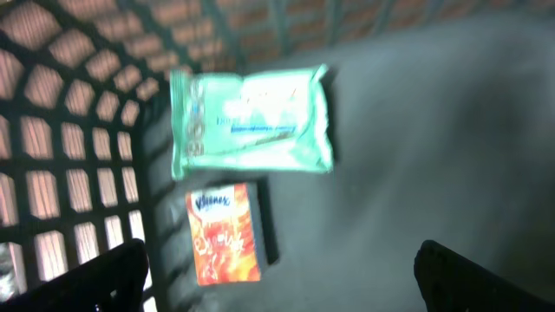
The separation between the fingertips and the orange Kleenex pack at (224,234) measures 12.6 cm.
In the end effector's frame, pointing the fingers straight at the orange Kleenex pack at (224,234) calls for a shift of 4.1 cm left and 7.4 cm down.
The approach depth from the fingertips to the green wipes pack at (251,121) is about 13.1 cm.
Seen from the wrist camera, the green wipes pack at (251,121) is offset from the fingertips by 2.1 cm left.
